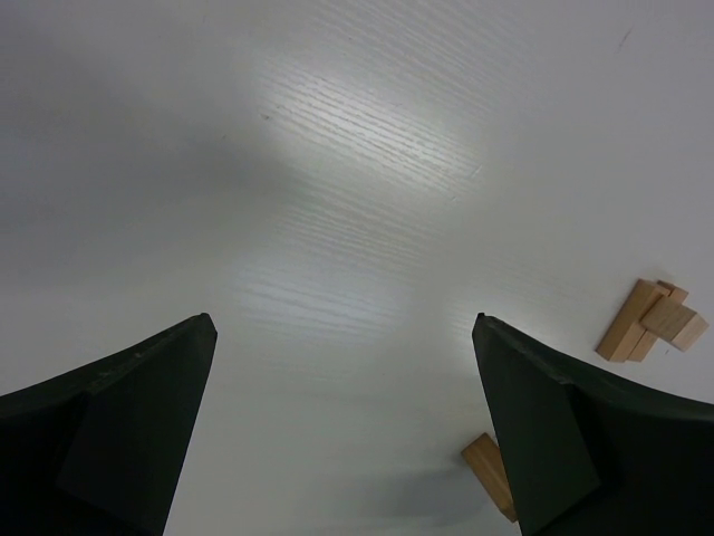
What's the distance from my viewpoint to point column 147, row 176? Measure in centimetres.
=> Its depth is about 19.2 centimetres.
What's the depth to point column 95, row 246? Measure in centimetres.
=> The camera is 19.7 centimetres from point column 95, row 246.
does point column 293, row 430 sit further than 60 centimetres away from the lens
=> No
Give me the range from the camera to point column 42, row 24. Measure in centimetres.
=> Approximately 15.7 centimetres.
